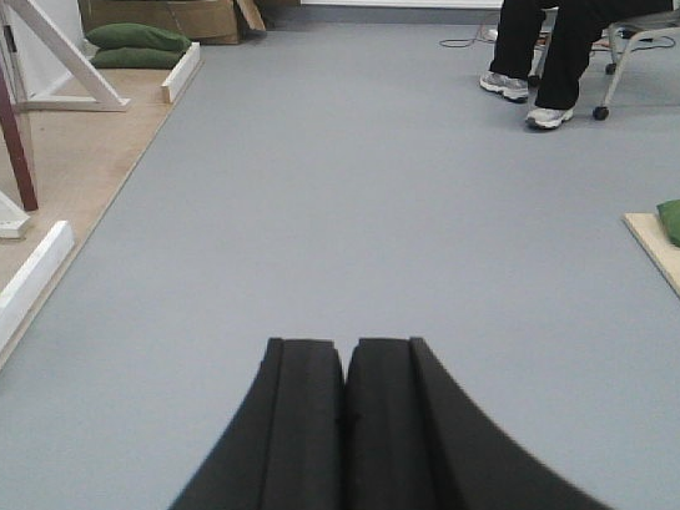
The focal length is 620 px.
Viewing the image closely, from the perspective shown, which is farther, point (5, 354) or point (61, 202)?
point (61, 202)

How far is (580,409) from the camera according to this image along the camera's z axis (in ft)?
4.319

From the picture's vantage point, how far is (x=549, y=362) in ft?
4.692

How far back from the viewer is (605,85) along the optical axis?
3.037m

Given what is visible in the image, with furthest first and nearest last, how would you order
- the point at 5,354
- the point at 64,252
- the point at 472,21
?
1. the point at 472,21
2. the point at 64,252
3. the point at 5,354

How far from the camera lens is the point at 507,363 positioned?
1.423 meters

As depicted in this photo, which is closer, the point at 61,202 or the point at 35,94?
the point at 61,202

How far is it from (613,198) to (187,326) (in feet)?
4.764

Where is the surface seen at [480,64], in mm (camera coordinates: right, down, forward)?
(763, -1036, 3299)

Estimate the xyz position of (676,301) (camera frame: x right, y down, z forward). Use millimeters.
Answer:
(879, 120, 1628)

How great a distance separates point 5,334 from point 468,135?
181.2 cm

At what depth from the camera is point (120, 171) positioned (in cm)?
214.2

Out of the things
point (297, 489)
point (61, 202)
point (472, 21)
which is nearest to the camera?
point (297, 489)

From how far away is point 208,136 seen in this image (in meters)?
2.440

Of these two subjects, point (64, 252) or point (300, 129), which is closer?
point (64, 252)

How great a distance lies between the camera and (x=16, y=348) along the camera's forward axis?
56.24 inches

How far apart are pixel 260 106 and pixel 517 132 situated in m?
1.114

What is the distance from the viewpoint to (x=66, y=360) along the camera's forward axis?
139.8 cm

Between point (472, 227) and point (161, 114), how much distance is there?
1.422m

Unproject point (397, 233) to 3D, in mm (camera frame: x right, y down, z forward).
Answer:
(174, -65, 1875)

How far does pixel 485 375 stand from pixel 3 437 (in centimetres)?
99.0

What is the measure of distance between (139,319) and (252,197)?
651 mm

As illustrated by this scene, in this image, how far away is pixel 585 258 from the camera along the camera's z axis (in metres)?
1.781
